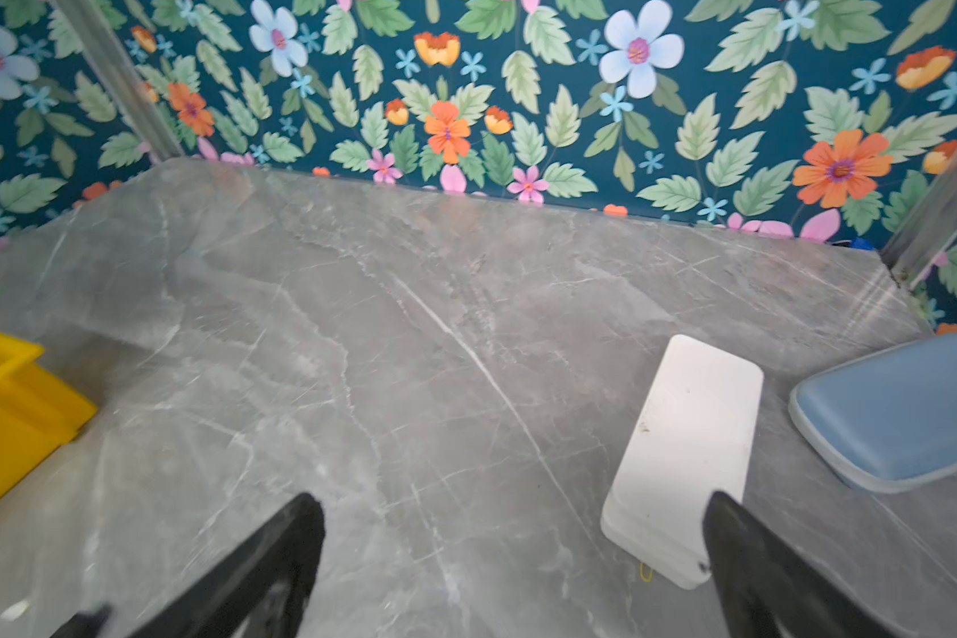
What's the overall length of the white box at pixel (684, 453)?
Around 14.9 centimetres long.
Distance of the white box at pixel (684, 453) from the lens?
I'd say 23.6 centimetres.
